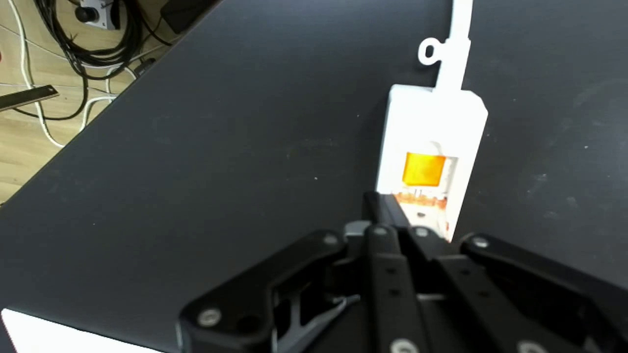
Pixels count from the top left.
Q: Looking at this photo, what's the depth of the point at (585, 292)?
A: Close to 9.6 cm.
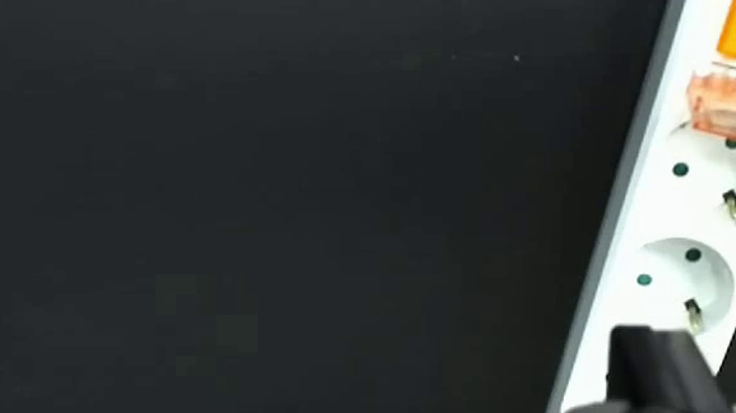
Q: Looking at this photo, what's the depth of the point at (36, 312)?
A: Close to 40.4 cm.
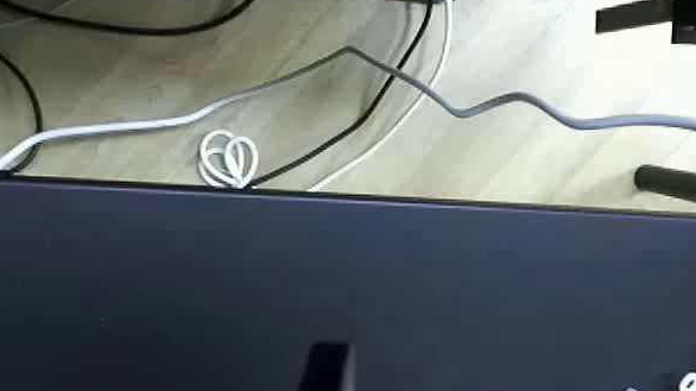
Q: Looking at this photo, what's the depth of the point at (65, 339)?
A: Close to 42.7 cm.
